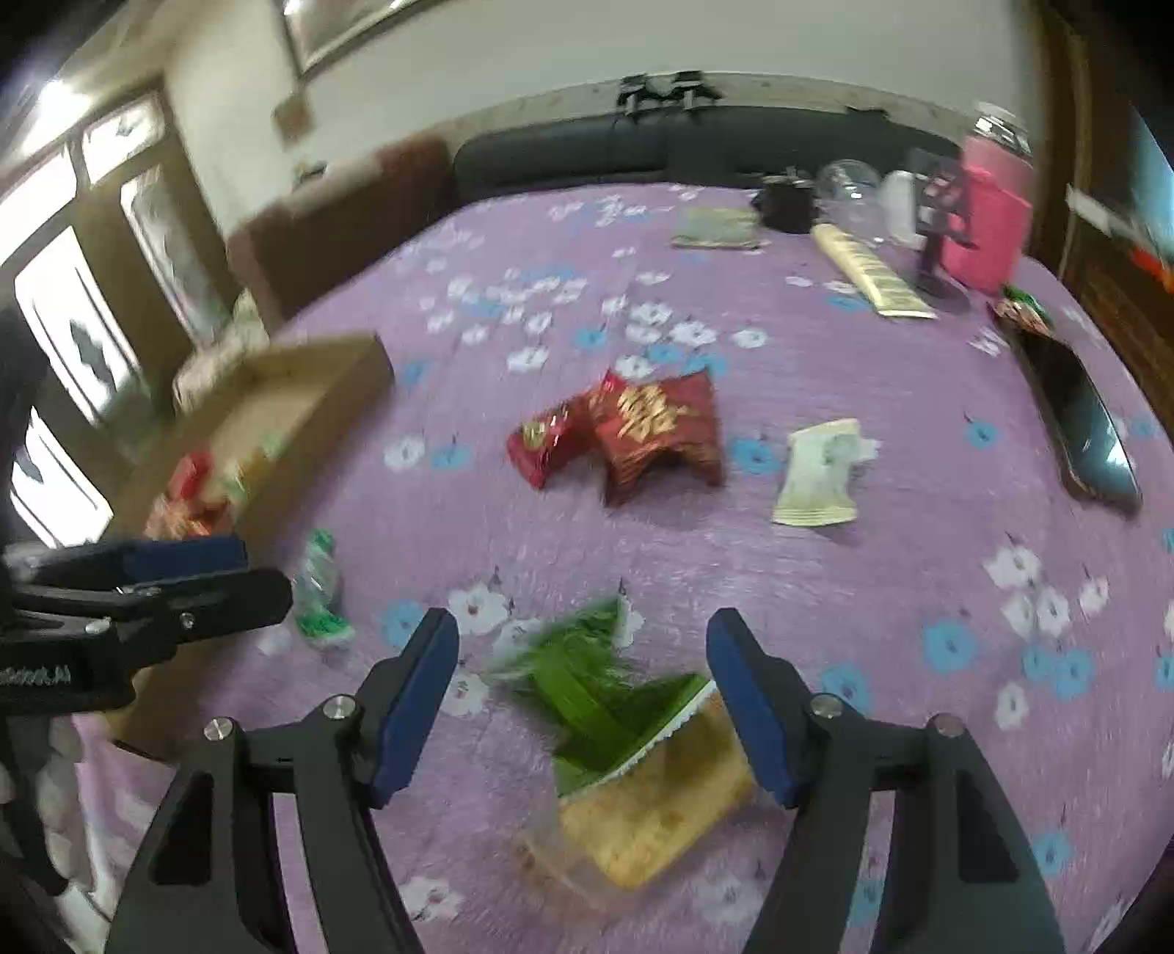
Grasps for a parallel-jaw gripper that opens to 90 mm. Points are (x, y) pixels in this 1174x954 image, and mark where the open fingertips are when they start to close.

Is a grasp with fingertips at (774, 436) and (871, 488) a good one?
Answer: Yes

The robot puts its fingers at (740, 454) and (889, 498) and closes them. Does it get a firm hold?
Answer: Yes

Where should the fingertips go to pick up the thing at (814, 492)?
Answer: [[764, 458], [871, 481]]

